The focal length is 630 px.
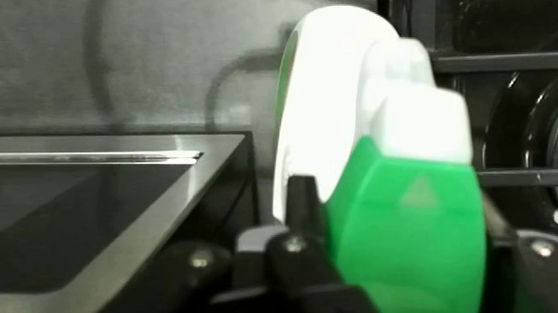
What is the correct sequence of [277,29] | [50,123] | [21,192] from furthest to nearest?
[50,123], [277,29], [21,192]

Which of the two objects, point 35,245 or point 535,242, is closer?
point 535,242

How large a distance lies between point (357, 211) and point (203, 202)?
14.6 cm

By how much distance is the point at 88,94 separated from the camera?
44.3 cm

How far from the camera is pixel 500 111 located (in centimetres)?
38.6

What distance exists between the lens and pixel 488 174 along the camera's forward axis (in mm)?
328

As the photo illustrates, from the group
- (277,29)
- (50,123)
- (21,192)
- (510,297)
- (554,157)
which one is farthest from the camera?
(50,123)

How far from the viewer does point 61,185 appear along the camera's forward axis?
0.309 m

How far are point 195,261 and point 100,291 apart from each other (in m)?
0.061

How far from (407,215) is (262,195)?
31.9 cm

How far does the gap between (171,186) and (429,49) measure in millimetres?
154

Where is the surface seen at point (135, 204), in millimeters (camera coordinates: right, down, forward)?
(-61, 20, 264)

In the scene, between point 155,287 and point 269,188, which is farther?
point 269,188

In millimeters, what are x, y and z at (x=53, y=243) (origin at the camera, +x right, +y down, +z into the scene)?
(-78, 30, 216)

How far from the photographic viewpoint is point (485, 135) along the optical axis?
0.390m

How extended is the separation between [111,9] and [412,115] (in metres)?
0.343

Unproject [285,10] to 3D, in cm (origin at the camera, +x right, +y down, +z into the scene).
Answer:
(0.4, -9.7, 41.9)

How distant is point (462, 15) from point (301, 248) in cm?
28.1

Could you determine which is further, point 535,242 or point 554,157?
point 554,157

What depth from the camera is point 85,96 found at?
0.443 metres

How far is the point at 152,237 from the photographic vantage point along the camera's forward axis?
208mm

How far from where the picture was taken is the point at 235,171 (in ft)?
1.162

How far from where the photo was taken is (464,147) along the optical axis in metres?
0.129
